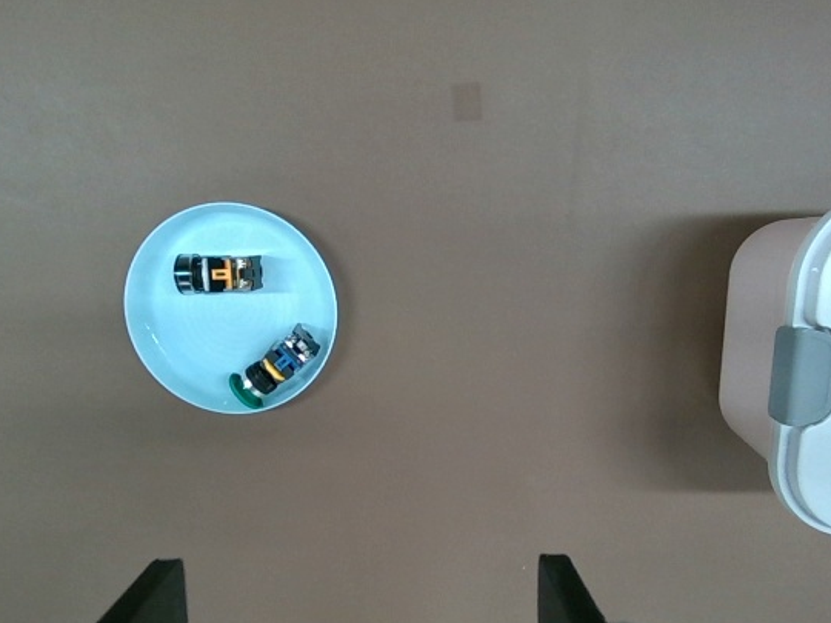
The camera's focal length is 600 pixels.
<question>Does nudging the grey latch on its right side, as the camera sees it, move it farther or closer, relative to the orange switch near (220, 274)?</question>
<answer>Closer</answer>
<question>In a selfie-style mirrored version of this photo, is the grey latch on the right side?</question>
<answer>No</answer>
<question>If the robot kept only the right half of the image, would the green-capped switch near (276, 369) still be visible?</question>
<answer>No</answer>
